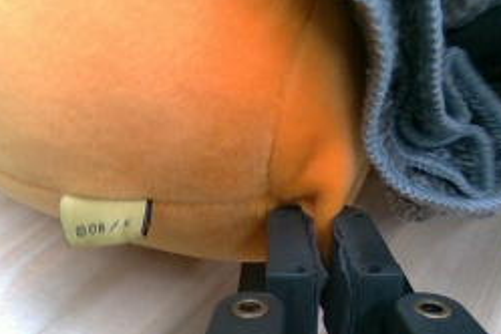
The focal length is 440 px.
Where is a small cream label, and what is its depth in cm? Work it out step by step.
Pixel: (103, 220)
Endpoints: (61, 221), (149, 221)
Apparent size = 149 - 61 = 88 px
Actual size ~ 1.9 cm
Distance from the camera = focal length * actual size / apparent size = 440 * 1.9 / 88 = 9.5 cm
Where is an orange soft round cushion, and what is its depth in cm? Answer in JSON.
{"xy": [101, 89], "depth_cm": 8.7}
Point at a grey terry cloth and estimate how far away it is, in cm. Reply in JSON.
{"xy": [443, 107], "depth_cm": 11.0}
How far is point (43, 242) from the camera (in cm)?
13.4
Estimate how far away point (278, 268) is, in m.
0.076
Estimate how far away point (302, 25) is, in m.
0.090
